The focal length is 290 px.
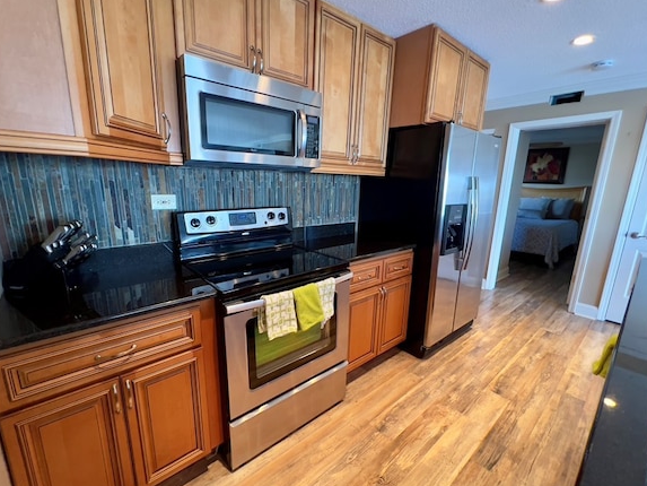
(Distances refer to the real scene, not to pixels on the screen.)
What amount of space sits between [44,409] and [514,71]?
12.2 feet

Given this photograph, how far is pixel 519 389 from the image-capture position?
2026 millimetres

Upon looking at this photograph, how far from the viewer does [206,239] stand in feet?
5.39

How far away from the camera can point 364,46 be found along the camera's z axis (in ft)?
6.29

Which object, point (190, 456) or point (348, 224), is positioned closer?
point (190, 456)

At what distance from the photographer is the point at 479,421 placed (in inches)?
68.5

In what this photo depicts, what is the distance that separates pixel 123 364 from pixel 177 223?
77 cm

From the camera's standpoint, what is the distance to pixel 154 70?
1.18 m

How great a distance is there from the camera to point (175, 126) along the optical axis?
1294 mm

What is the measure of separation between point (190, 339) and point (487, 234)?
244 cm

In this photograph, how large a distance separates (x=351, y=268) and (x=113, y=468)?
1371mm

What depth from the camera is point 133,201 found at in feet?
4.91

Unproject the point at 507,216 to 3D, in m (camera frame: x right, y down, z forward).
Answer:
(2.42, -0.35, 3.93)

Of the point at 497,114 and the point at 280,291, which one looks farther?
the point at 497,114

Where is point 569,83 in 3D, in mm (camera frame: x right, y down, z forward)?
(2385, -1550, 2927)

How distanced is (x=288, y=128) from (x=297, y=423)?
1608 mm

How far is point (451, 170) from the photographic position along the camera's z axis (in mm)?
1997

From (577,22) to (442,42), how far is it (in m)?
0.77

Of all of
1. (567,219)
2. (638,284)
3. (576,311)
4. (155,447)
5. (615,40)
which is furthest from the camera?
(567,219)

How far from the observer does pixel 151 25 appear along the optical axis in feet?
3.77

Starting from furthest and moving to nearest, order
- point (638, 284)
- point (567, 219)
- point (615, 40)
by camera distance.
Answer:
1. point (567, 219)
2. point (615, 40)
3. point (638, 284)

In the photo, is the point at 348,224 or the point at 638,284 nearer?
the point at 638,284

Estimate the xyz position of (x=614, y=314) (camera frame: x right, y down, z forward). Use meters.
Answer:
(2.96, 0.73, 3.05)
